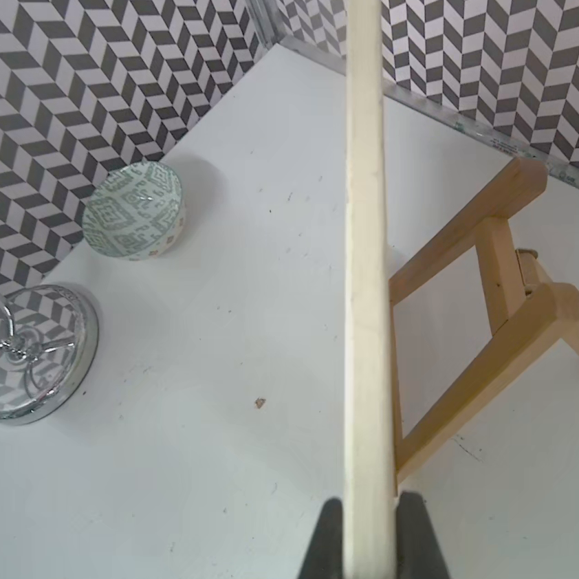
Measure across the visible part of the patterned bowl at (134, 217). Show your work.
Physical span ~ 11.2 cm
Edges: (83, 220), (184, 204)
Apparent span = sqrt((184 - 83)**2 + (220 - 204)**2) = 102 px
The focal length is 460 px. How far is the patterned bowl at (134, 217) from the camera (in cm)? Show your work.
Depth = focal length * physical span / apparent span = 460 * 11.2 / 102 = 50.5 cm
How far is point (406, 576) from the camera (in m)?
0.071
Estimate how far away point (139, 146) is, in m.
0.626
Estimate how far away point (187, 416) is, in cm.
46.1
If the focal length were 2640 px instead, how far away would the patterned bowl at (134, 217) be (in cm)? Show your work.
Depth = focal length * physical span / apparent span = 2640 * 11.2 / 102 = 289.9 cm
